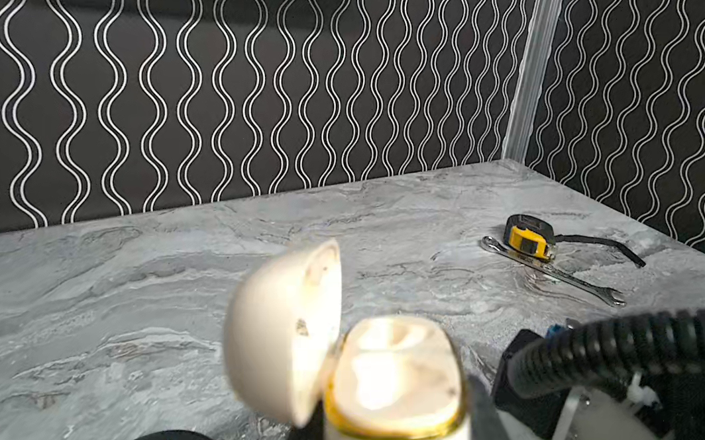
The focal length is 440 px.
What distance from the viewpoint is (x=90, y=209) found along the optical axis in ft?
1.890

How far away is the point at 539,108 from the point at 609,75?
17.4cm

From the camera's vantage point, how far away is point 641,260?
598 mm

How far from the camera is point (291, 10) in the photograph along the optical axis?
1.964 ft

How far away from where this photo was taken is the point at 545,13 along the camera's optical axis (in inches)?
33.15

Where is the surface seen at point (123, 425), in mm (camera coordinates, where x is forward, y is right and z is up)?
(334, -147, -123)

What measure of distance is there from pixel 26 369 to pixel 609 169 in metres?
0.870

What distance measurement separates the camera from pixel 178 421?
340 mm

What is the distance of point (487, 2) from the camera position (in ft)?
2.559

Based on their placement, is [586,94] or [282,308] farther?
[586,94]

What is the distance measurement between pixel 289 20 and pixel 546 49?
57.4cm

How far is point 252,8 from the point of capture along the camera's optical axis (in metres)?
0.572

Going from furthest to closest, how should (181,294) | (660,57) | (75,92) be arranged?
(660,57), (75,92), (181,294)

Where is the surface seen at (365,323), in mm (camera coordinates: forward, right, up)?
(86, 3, -17)

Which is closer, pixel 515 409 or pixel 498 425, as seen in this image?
pixel 498 425

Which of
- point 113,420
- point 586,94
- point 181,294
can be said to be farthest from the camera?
point 586,94

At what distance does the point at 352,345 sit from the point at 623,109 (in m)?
0.867

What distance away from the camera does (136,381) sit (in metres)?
0.365

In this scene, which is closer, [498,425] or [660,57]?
[498,425]

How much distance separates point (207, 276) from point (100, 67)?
0.254 m

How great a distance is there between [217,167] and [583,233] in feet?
1.807

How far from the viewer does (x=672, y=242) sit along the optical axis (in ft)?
2.191

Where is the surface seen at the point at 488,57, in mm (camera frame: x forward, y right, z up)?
(839, 276, 308)
